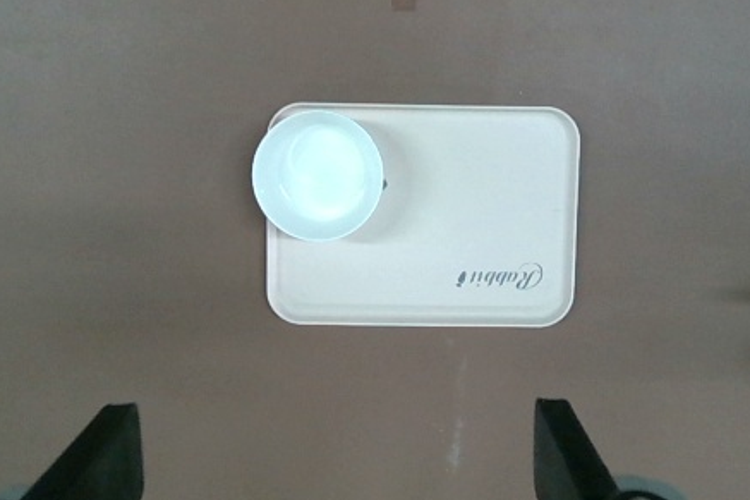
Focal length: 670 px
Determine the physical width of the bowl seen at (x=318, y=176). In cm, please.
11.8 centimetres
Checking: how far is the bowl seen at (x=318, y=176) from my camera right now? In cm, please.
64.2 centimetres
